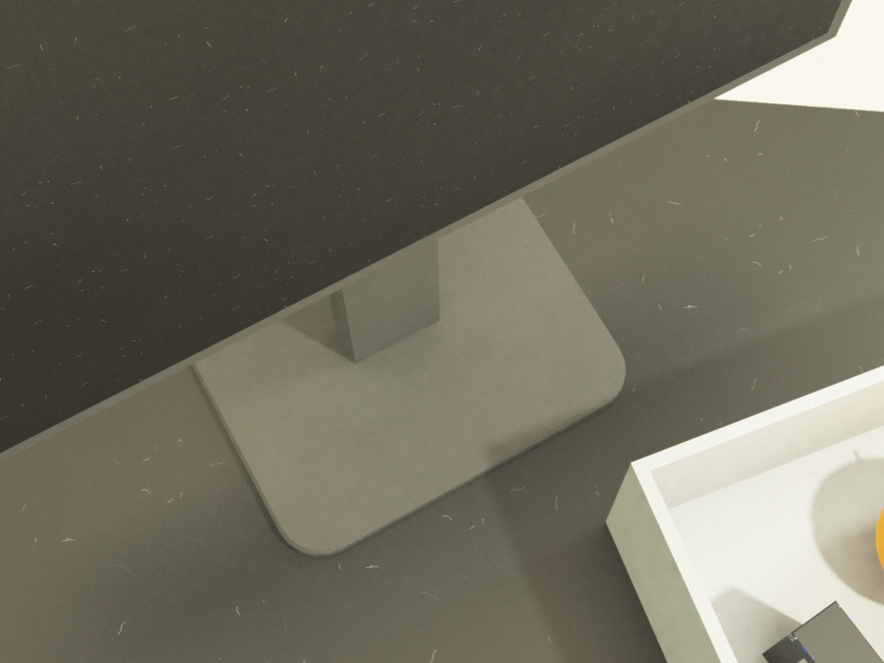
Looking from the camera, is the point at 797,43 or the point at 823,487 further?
the point at 823,487

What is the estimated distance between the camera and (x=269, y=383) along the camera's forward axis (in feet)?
2.65

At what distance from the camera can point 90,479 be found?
800 millimetres

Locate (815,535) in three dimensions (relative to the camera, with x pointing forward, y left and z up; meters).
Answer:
(0.782, -0.206, -0.113)

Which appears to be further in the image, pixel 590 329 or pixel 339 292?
pixel 590 329

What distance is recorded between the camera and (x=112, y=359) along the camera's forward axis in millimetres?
619

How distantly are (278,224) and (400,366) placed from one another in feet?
0.77

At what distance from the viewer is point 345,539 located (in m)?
0.78

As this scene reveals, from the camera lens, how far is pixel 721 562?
0.78 metres

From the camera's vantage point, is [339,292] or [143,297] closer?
[143,297]

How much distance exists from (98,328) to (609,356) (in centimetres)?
32.9

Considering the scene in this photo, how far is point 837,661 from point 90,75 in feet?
1.50

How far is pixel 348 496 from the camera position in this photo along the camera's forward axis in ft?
2.58

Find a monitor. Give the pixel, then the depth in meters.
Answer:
(321, 188), 0.583 meters

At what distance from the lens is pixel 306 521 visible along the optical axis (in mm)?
780

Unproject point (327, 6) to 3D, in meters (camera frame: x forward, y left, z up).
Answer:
(0.473, 0.038, 0.108)

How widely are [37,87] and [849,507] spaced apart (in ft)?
1.74

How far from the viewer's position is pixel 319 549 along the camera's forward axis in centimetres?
77.4
